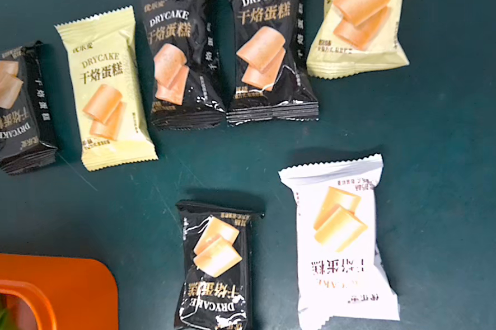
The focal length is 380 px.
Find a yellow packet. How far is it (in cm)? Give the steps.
Position in the image: (99, 39)
Edges: (74, 96), (138, 83)
Apparent span = sqrt((138 - 74)**2 + (96 - 83)**2) = 65 px
True span ~ 4.5 cm
Depth = focal length * true span / apparent span = 380 * 4.5 / 65 = 26.3 cm
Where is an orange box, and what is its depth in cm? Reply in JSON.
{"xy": [65, 288], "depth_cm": 22.3}
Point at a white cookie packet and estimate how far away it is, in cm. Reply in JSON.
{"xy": [345, 286], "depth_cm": 20.5}
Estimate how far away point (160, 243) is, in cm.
25.0
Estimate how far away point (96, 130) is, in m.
0.248
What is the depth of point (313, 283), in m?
0.210
